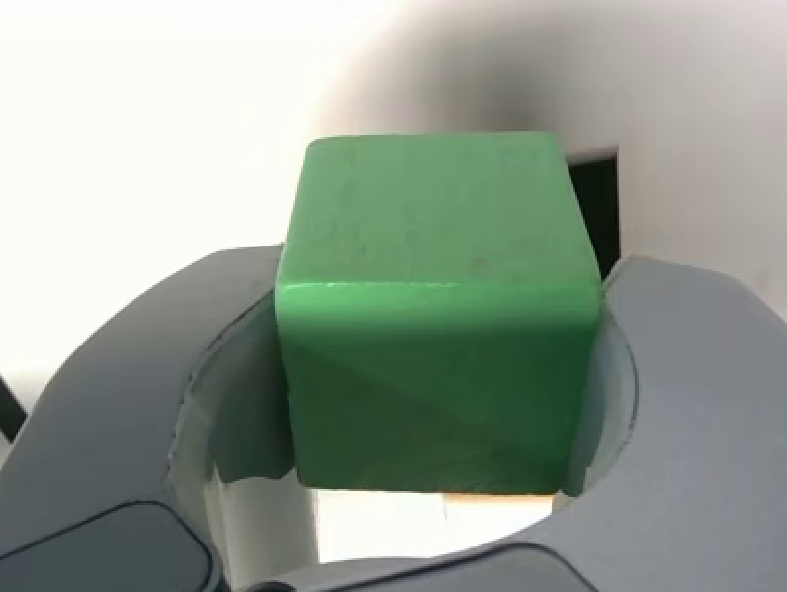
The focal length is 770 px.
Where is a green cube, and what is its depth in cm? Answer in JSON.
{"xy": [441, 284], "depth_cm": 9.3}
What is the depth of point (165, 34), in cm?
24.5
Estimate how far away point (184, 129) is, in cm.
26.5
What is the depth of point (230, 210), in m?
0.28
